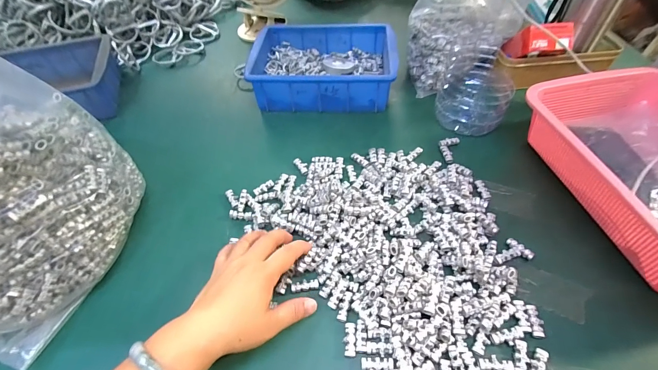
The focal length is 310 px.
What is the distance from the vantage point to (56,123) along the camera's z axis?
12.59 inches

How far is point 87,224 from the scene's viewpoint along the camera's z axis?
1.085 ft

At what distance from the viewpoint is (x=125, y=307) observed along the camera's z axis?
0.341 metres

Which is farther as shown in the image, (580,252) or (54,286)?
(580,252)

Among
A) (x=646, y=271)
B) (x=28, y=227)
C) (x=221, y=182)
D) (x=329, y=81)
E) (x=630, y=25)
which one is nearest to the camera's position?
(x=28, y=227)

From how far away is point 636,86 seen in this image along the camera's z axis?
0.428 m

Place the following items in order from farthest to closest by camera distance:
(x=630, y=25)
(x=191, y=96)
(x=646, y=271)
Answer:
(x=630, y=25) → (x=191, y=96) → (x=646, y=271)

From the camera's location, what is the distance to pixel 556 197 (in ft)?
1.321

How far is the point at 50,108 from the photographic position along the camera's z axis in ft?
1.080

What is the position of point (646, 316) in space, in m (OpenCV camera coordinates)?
(0.321, 0.133, 0.313)

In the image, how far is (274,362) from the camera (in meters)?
0.298

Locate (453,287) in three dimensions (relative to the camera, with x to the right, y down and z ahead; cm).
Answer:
(13.0, 10.6, 32.2)

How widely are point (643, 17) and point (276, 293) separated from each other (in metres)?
2.159

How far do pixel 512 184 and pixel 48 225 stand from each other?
0.539 metres

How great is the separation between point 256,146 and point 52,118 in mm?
242

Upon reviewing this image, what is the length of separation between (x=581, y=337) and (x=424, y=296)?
0.511ft

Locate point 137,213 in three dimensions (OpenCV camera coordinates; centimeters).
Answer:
(-25.5, 3.8, 41.1)

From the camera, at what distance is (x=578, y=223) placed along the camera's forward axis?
1.231ft

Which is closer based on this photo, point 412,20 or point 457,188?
point 457,188

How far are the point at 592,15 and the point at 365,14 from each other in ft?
1.568

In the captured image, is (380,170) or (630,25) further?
(630,25)

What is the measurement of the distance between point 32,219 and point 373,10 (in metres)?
0.805

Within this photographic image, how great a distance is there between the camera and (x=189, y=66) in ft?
2.130
